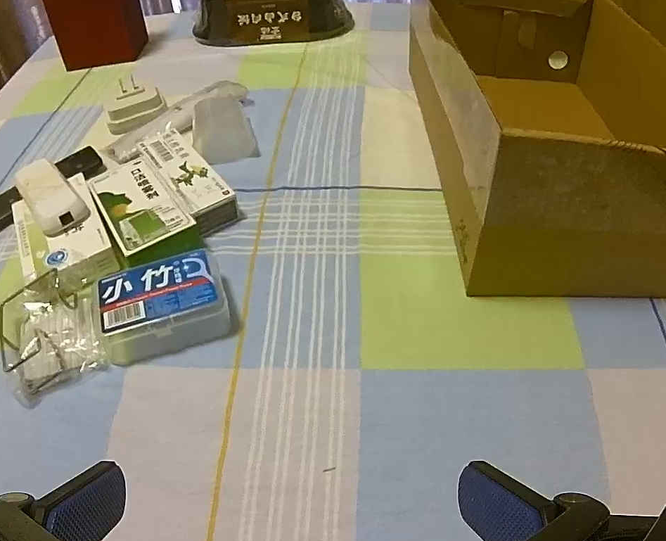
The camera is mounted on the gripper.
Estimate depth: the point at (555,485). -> The depth is 254 mm.
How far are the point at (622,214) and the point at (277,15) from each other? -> My estimate is 489 mm.
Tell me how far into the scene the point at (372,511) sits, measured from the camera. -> Close to 248 mm.
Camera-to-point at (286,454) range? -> The point at (286,454) sits about 270 mm away.
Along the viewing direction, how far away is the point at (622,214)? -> Looks like 285 mm.
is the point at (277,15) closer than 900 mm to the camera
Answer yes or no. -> Yes.
